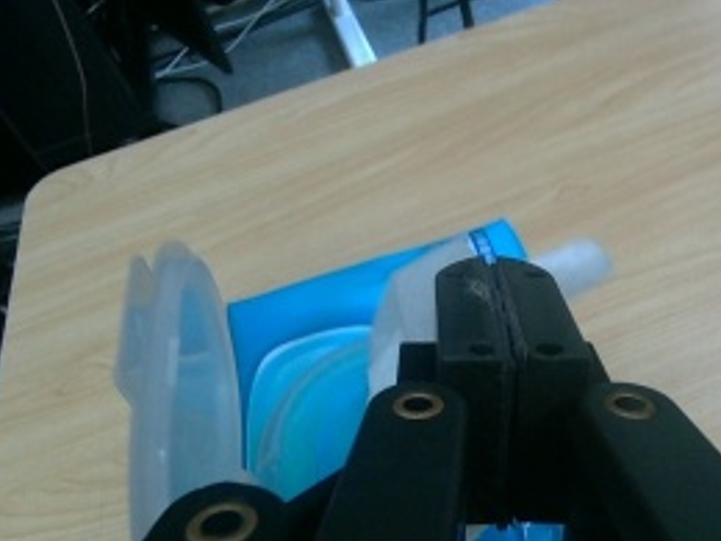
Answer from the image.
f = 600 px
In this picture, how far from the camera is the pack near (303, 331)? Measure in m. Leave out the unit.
0.206

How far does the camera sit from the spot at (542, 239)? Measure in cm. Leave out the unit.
29.4

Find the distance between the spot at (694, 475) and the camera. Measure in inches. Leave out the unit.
2.2

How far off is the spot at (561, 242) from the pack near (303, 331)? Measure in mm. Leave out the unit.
149

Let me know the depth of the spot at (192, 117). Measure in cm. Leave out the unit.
165.2

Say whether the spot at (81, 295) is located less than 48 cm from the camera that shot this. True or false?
true

